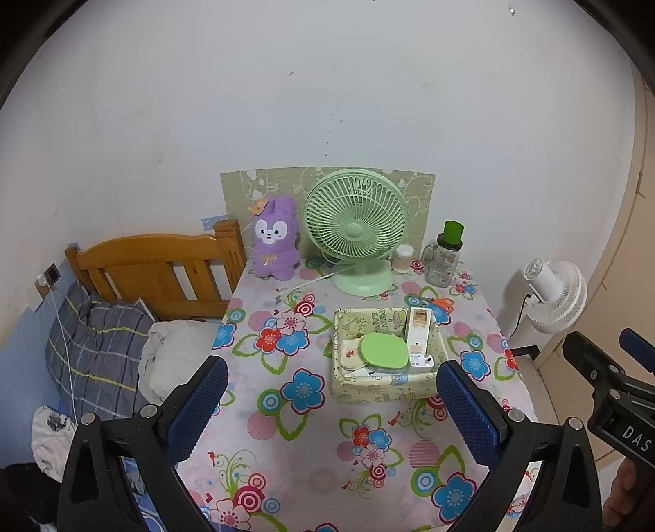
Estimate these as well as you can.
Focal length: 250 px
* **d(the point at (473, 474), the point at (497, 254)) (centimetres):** 74.1
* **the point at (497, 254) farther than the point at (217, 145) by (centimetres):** 22.1
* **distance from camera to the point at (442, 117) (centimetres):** 49.4
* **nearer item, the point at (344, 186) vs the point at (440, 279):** point at (344, 186)
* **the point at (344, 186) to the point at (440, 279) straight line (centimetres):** 39.0
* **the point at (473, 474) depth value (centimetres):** 29.0
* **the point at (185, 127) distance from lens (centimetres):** 49.7
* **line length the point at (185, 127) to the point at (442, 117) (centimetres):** 68.1
